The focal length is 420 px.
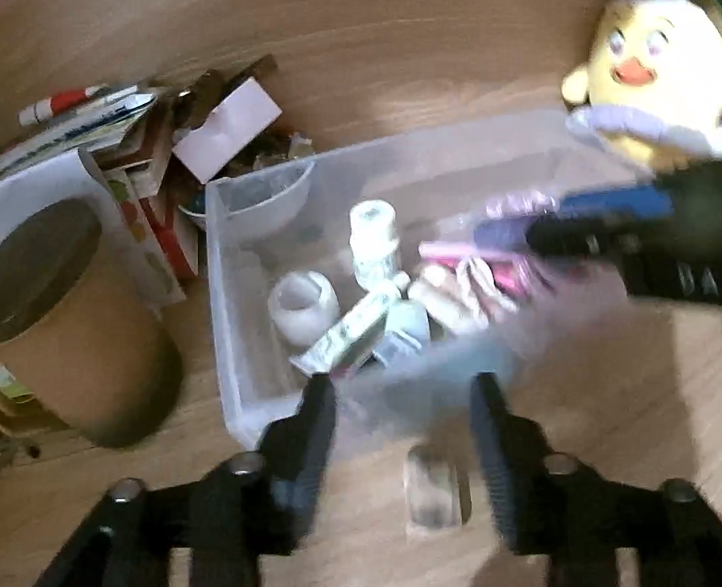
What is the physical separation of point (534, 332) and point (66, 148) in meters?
0.239

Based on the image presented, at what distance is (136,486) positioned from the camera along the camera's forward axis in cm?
7.3

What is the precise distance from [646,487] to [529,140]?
250 mm

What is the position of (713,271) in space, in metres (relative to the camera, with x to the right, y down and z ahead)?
(0.092, -0.005, 0.080)

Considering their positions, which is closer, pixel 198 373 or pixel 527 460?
pixel 527 460

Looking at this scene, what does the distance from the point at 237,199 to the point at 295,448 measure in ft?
0.630

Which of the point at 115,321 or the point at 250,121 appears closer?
the point at 115,321

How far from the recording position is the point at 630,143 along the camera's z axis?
0.970 ft

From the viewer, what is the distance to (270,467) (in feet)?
0.268

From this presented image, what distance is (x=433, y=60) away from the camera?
0.327m

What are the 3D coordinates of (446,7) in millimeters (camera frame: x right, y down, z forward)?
(67, -249, 293)

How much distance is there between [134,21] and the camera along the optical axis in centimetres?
22.8

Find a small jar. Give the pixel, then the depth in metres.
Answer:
[434, 485], 0.176 metres

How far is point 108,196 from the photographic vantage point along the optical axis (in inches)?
7.61

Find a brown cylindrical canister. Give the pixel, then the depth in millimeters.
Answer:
(67, 323), 145 millimeters

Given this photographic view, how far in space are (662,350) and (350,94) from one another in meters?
0.310

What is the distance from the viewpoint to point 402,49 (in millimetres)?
314

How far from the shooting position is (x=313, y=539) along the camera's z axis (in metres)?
0.165

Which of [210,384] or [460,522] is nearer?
[460,522]
